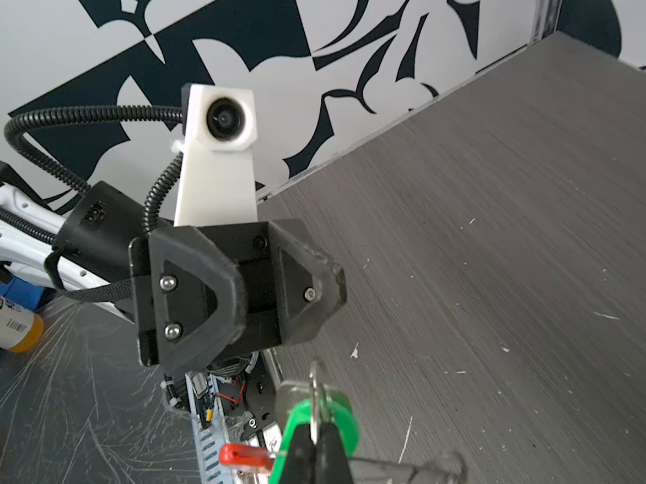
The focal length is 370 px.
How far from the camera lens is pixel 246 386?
0.492 meters

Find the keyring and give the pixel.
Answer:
[434, 479]

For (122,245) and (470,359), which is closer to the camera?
(122,245)

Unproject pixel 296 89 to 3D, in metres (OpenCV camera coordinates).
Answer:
(-0.049, -0.250, 0.639)

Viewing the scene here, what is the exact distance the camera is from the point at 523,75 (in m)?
0.670

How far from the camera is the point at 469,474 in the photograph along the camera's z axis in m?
0.390

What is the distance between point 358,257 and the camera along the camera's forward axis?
22.07 inches

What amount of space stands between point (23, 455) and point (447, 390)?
59.2 cm

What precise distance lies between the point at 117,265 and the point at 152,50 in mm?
385

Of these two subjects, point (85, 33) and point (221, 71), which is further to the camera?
point (221, 71)

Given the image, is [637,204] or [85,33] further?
[637,204]

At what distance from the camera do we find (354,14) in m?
0.593

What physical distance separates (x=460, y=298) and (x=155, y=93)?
0.515 meters

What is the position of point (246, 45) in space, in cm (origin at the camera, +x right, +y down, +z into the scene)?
(-11.9, -28.2, 55.6)

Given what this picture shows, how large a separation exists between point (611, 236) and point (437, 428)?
318mm

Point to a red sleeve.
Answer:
[243,455]

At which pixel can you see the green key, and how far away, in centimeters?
(341, 419), 9.7 centimeters

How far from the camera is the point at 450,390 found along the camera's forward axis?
0.435 metres

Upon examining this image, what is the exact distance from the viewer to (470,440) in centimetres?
40.5

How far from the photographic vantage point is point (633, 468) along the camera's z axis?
0.361 metres
